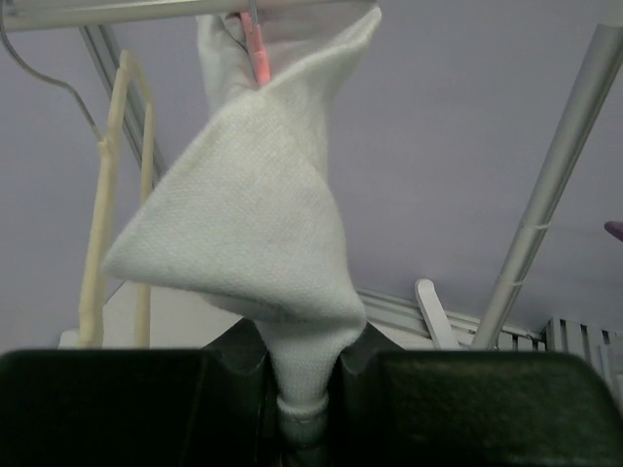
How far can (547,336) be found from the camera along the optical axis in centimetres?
61.2

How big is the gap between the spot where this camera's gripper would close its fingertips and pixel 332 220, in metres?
0.067

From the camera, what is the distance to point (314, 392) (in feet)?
0.256

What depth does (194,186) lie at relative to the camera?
69 mm

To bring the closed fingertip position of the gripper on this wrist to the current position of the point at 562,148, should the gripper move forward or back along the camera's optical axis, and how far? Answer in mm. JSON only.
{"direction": "forward", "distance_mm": 113}

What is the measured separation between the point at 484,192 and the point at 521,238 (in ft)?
0.630

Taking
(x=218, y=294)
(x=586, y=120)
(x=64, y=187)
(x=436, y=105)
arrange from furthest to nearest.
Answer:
1. (x=64, y=187)
2. (x=436, y=105)
3. (x=586, y=120)
4. (x=218, y=294)

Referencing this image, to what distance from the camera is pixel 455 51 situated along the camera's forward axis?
15.86 inches

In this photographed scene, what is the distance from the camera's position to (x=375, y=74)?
0.449 m

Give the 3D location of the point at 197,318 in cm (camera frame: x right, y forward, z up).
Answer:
(-19.9, 65.1, -14.0)

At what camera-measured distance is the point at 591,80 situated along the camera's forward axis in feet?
0.750

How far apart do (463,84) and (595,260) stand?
312 mm

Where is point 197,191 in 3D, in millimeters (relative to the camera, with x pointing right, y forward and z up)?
(-21, 69, 8)

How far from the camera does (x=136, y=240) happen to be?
0.219ft

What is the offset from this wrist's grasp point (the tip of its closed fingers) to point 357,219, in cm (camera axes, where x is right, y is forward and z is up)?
(7.4, 46.7, 4.8)

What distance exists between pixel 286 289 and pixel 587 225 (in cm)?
54.7

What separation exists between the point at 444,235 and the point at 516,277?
225 mm

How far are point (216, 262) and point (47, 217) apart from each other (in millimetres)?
611

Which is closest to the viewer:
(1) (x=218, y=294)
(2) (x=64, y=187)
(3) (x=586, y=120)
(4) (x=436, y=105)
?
(1) (x=218, y=294)

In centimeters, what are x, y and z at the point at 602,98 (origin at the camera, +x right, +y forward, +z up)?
(18.0, 23.4, 8.6)

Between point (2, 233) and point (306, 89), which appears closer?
point (306, 89)

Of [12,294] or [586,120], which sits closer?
[586,120]

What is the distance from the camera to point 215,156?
0.233 ft

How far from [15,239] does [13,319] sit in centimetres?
11.8

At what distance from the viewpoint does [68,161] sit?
56.1cm

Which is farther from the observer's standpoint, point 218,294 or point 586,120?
point 586,120

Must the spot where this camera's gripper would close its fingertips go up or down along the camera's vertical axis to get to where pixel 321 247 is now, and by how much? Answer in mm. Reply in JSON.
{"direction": "up", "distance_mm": 17}
